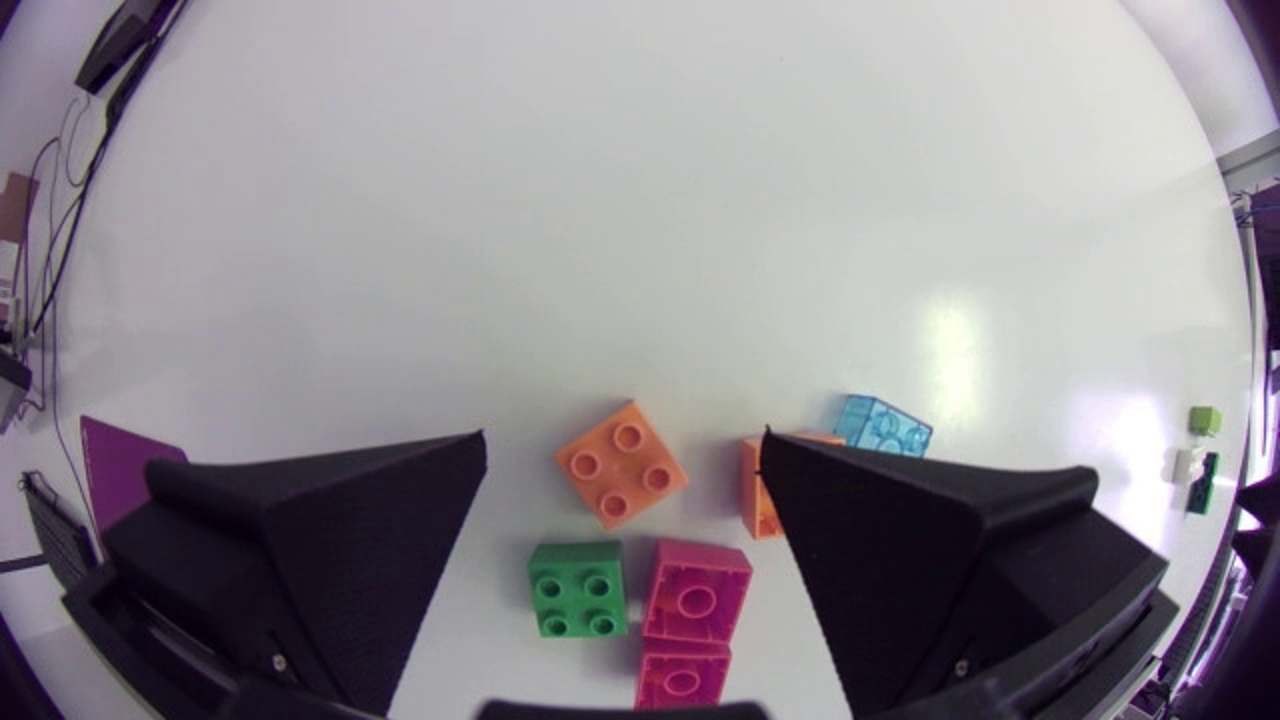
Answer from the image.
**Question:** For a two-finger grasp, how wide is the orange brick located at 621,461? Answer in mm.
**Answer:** Probably around 32 millimeters.

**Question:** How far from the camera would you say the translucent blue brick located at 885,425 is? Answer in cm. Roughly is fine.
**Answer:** Maybe 13 centimeters.

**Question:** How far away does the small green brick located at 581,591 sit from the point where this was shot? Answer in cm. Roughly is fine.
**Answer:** 13 centimeters from the camera.

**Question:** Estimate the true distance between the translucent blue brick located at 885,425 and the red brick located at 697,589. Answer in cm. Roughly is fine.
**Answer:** My estimate is 8 centimeters.

